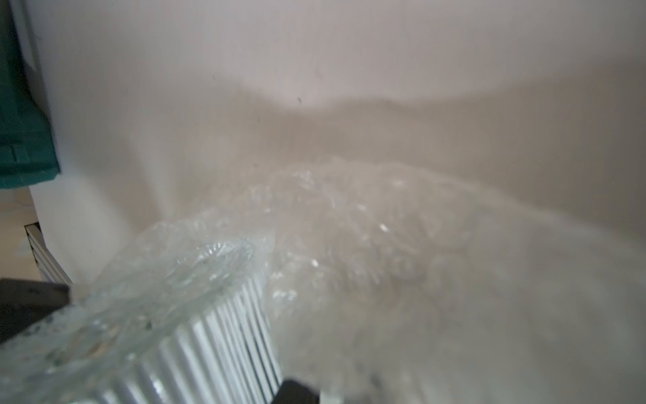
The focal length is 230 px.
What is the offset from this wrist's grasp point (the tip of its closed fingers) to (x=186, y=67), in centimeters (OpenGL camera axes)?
(-6.1, 10.4, -0.3)

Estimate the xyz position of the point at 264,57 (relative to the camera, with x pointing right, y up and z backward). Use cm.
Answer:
(-2.1, 4.6, -7.9)

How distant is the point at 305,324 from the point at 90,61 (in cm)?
18.9

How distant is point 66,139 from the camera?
186 millimetres

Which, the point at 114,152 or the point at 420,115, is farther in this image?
the point at 114,152

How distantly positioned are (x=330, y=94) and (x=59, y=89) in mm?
226

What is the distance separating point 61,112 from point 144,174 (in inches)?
4.52

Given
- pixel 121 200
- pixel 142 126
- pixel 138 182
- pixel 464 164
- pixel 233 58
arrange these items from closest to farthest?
pixel 464 164 → pixel 233 58 → pixel 142 126 → pixel 138 182 → pixel 121 200

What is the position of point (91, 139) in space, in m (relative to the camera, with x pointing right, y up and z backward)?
(-0.170, 0.040, -0.163)

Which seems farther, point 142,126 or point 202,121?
point 142,126

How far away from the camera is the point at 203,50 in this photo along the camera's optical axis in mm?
92

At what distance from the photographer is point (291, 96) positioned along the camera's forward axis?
0.255 ft

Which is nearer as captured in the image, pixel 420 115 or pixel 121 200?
pixel 420 115

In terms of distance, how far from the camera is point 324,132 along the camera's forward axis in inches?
2.96

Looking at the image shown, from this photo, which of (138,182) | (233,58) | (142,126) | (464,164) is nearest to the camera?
(464,164)

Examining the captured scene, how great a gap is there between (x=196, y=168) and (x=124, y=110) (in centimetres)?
6.5

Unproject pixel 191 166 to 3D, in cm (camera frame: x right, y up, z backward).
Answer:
(-6.7, 1.5, -11.3)

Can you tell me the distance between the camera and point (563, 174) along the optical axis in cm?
5.2

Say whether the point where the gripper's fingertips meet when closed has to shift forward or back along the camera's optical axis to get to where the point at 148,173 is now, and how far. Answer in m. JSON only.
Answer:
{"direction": "forward", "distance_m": 0.040}

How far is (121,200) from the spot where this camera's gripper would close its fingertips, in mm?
174

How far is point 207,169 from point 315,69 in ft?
0.23

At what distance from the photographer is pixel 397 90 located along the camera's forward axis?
0.06 m

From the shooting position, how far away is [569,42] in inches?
1.85

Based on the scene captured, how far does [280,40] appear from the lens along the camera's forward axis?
0.07m

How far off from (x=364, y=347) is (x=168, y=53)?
0.14m

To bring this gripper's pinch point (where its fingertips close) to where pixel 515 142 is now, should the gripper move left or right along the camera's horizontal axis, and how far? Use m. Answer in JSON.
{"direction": "right", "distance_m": 0.045}

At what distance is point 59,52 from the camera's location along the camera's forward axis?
152 millimetres
